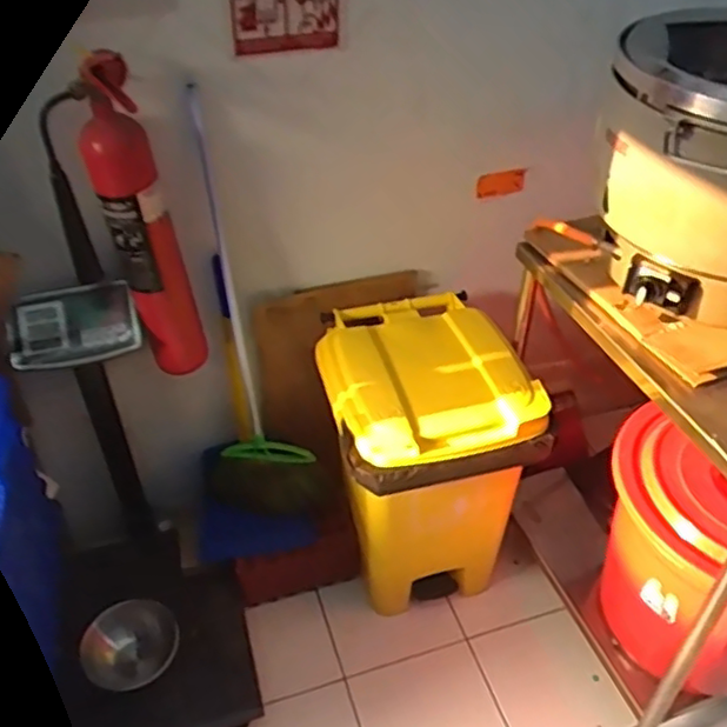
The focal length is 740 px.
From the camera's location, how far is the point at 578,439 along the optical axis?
2086 millimetres

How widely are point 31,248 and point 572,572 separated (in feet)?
4.964

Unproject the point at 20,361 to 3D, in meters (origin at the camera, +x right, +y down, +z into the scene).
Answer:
(-0.598, -0.003, 1.294)

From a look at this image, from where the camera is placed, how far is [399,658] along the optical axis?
1.644 meters

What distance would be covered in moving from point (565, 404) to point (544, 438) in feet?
2.407

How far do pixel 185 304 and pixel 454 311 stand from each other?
59.7 cm

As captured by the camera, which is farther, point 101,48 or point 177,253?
point 177,253

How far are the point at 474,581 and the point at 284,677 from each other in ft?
1.582

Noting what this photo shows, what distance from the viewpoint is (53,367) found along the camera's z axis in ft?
4.349

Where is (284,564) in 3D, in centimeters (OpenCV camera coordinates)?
(-18.0, 45.5, 168.5)

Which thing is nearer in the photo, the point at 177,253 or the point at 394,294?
the point at 177,253

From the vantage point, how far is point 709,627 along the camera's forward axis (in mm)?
1205

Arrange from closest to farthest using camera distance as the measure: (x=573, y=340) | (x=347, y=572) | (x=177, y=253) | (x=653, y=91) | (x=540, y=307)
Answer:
1. (x=653, y=91)
2. (x=177, y=253)
3. (x=540, y=307)
4. (x=347, y=572)
5. (x=573, y=340)

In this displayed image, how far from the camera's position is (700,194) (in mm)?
1040

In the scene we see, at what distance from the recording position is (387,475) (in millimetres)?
1313

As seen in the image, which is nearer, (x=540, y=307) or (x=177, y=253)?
(x=177, y=253)

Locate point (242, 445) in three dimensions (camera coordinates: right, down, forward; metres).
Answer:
(-0.268, 0.181, 1.646)

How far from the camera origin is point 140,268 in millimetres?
1273

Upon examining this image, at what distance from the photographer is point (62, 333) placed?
1300mm

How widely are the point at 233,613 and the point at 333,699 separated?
29.3cm

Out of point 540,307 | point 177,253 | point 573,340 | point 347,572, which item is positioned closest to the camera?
point 177,253

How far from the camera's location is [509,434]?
4.402 ft

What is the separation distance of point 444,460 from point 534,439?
18.0cm
